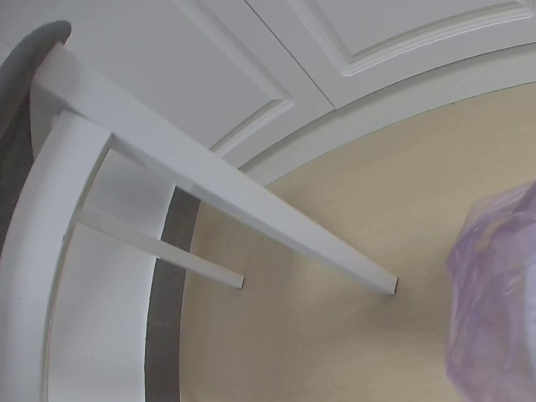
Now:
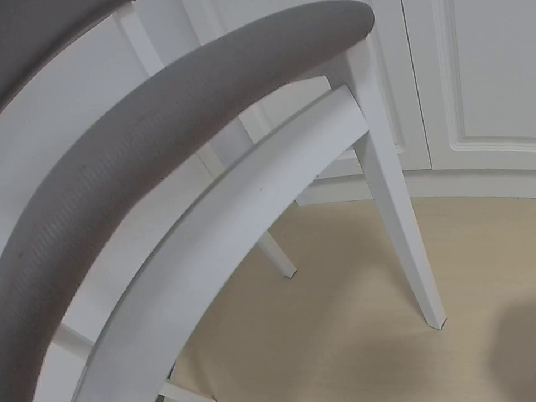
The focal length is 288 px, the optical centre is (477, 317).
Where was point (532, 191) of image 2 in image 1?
[466, 88]
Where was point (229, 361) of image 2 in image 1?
[220, 393]
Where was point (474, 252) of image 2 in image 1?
[414, 186]
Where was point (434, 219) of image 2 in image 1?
[363, 164]
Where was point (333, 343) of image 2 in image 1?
[296, 344]
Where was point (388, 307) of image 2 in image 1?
[337, 286]
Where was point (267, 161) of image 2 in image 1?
moved
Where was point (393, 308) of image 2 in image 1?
[342, 285]
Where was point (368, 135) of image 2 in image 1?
[122, 140]
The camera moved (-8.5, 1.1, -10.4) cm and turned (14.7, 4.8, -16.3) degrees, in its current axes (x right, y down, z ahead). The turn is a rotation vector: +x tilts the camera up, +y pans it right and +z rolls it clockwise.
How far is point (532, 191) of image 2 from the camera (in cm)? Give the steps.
Match in image 1: (466, 88)
Lens distortion: too large to triangulate
Depth by eye ≈ 61.8 cm
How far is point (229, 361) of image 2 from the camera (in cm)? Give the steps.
Match in image 1: (220, 393)
Lens distortion: too large to triangulate
Depth by eye ≈ 48.2 cm
